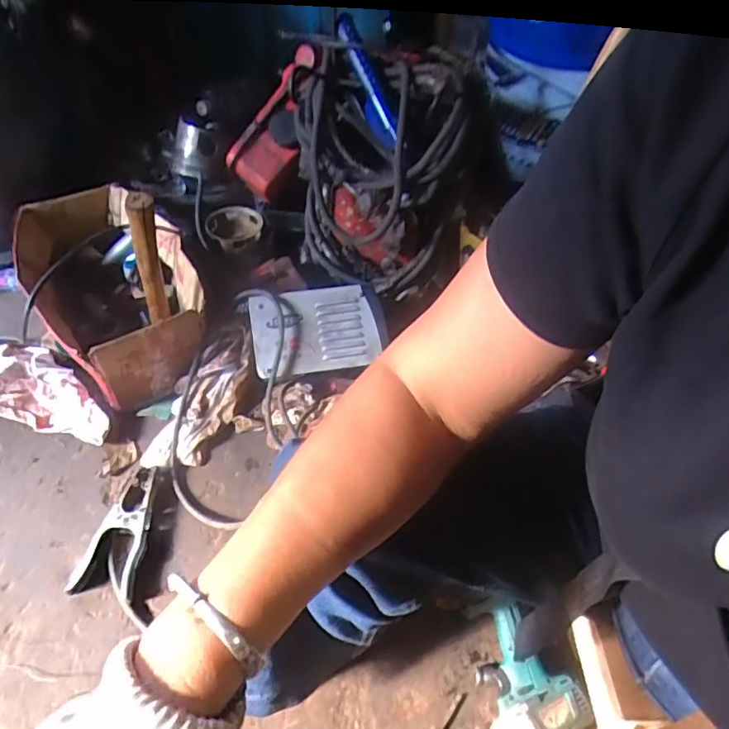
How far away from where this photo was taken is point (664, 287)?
0.21m

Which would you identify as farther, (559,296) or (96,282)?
(96,282)

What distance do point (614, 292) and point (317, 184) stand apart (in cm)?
85.0

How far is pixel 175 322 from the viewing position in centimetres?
86.7

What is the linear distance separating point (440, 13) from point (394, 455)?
108.3cm

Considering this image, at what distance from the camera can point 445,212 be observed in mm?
940

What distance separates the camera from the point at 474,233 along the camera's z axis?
0.98 m

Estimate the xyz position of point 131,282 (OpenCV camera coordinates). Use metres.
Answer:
(-0.435, -0.154, 1.035)

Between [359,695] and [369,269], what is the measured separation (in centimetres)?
69.5

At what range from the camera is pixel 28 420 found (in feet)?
2.95

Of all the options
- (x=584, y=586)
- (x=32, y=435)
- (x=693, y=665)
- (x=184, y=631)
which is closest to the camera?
(x=184, y=631)

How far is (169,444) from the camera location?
0.89 metres

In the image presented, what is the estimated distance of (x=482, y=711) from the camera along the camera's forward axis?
69.5cm

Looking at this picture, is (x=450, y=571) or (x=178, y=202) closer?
(x=450, y=571)

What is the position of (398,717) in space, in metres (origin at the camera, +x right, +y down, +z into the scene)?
(0.042, 0.436, 0.685)

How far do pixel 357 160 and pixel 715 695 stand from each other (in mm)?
806

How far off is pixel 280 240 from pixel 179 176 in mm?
249

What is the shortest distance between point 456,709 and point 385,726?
0.09 meters

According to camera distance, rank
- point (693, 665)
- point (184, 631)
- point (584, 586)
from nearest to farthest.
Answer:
1. point (184, 631)
2. point (693, 665)
3. point (584, 586)

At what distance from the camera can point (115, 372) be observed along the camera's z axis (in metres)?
0.86

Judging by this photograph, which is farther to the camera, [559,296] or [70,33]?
[70,33]

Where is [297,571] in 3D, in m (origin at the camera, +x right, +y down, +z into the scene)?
(-0.034, 0.104, 0.278)

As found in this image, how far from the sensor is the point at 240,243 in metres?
1.03
